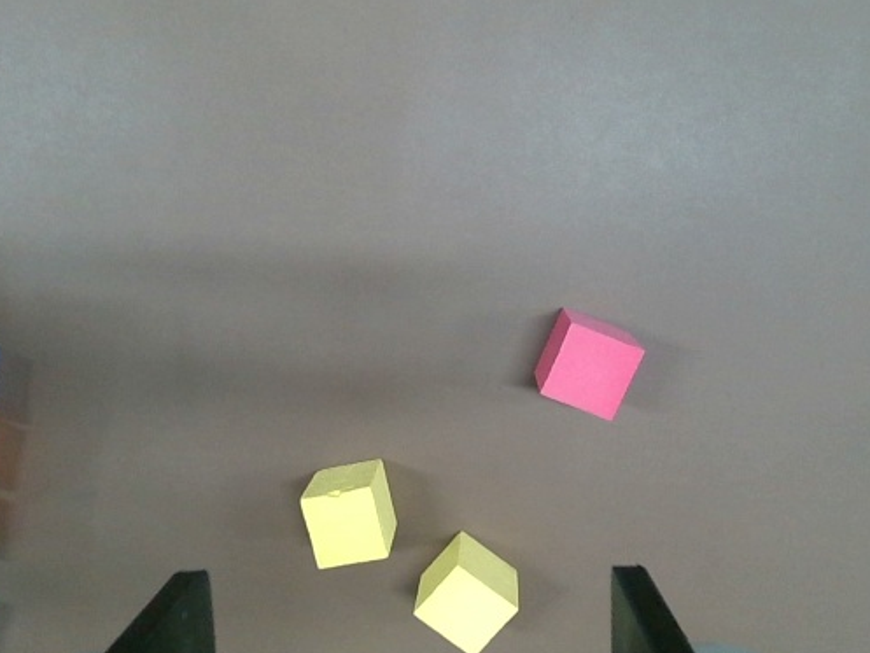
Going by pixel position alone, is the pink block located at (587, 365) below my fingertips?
No.
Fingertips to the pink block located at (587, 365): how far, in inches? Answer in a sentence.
The pink block located at (587, 365) lies roughly 13.9 in from the fingertips.
